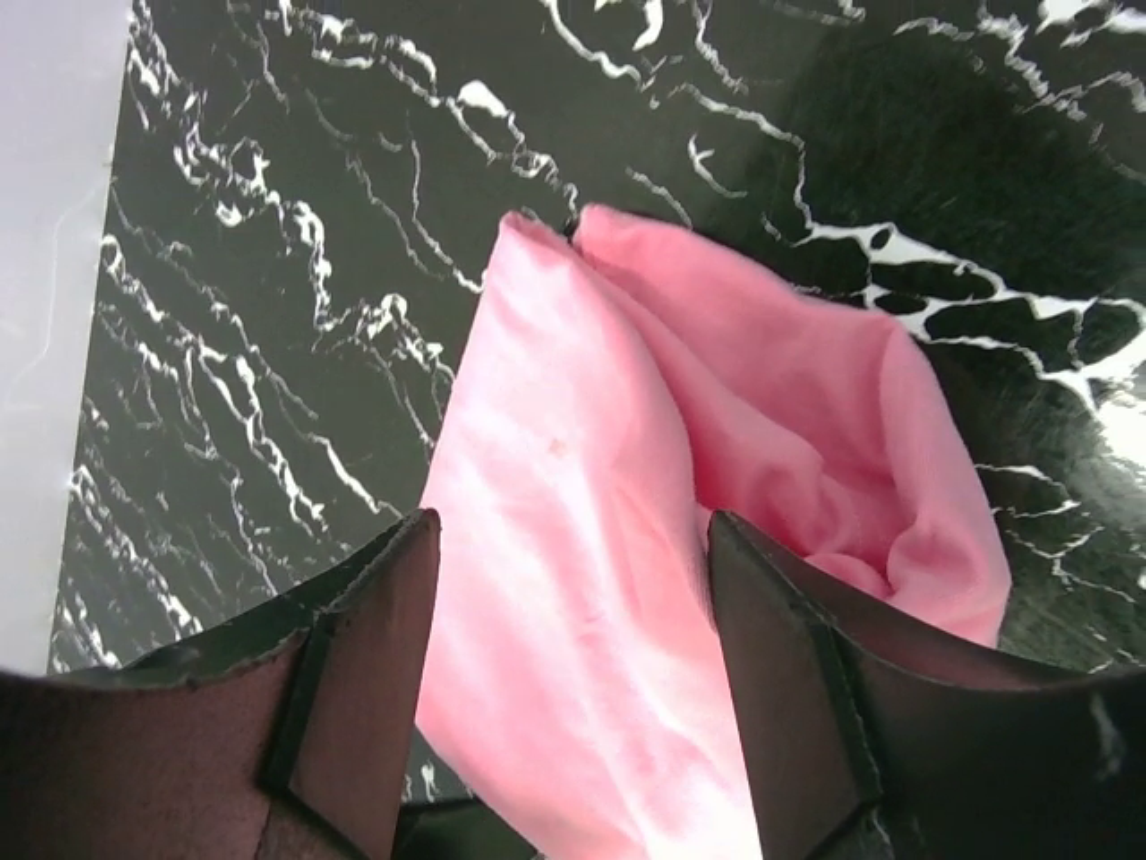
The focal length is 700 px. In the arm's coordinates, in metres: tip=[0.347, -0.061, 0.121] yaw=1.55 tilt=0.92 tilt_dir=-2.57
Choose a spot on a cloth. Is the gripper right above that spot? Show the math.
Cloth: pixel (647, 386)
Spot straight below the gripper: (723, 470)
Error right in the image ~ -0.022 m
Error up in the image ~ 0.026 m
Image right, in the arm's axes = (cos(yaw), sin(yaw)) = (cos(1.55), sin(1.55)) = (0.021, 1.000)
Image up, in the arm's axes = (-sin(yaw), cos(yaw)) = (-1.000, 0.021)
Move = error right * image right + error up * image up = -0.022 * (0.021, 1.000) + 0.026 * (-1.000, 0.021) = (-0.026, -0.021) m
Target = tip + move = (0.347, -0.061) + (-0.026, -0.021) = (0.321, -0.082) m
Length of the move = sqrt((-0.026)**2 + (-0.021)**2) = 0.033 m
Lined up (within 0.02 m)? 0.033 >= 0.02, so no
